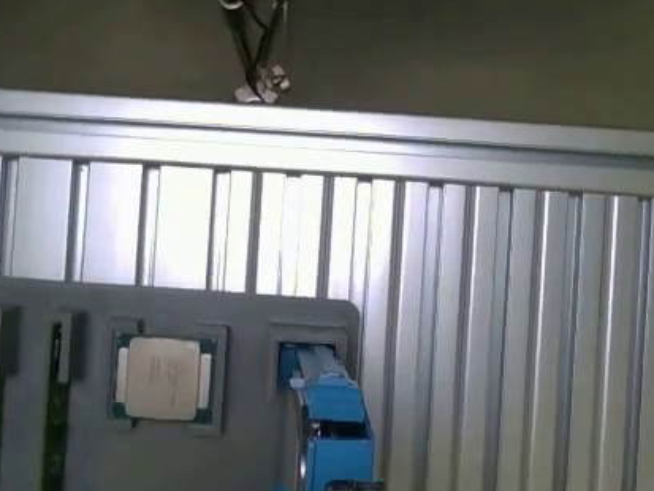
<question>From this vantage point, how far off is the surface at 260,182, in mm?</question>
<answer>Around 346 mm</answer>
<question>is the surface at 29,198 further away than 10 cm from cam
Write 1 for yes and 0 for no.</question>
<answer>1</answer>
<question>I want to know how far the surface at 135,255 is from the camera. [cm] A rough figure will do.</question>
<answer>Around 34 cm</answer>
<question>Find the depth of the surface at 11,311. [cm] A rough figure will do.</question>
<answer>Around 32 cm</answer>
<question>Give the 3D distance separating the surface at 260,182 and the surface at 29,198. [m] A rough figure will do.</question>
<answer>Around 0.13 m</answer>
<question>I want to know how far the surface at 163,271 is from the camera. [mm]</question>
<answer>Around 340 mm</answer>
